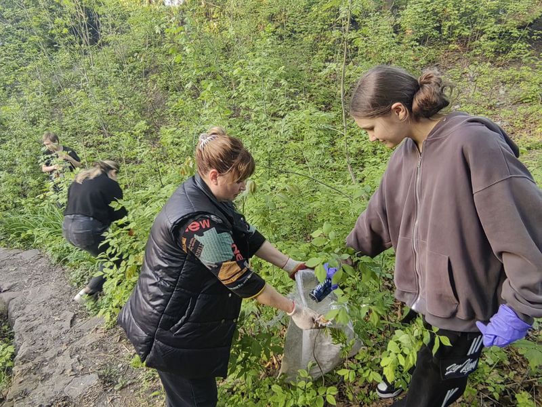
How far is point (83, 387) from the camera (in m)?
2.957
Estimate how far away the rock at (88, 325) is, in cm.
378.5
